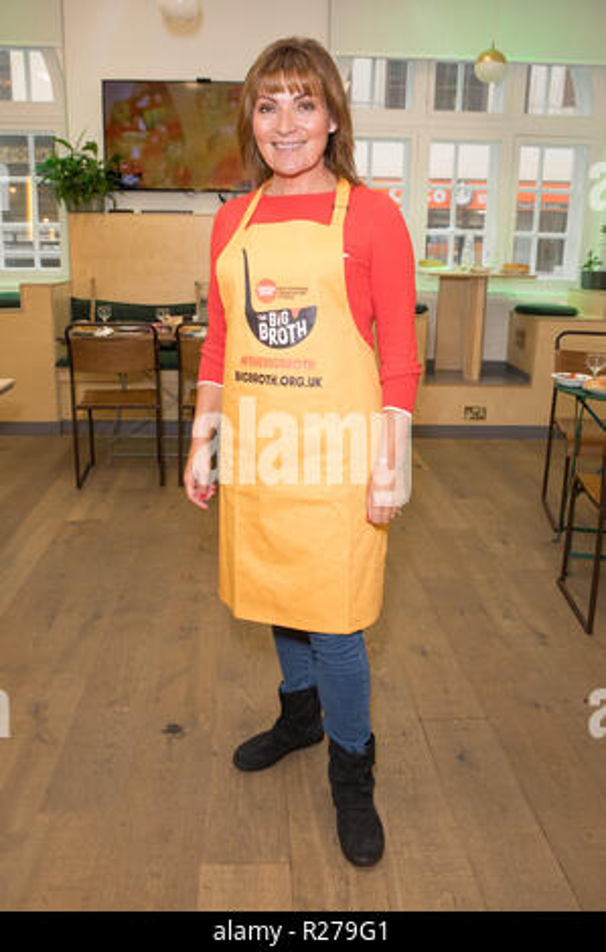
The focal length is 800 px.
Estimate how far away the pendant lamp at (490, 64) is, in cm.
583.0
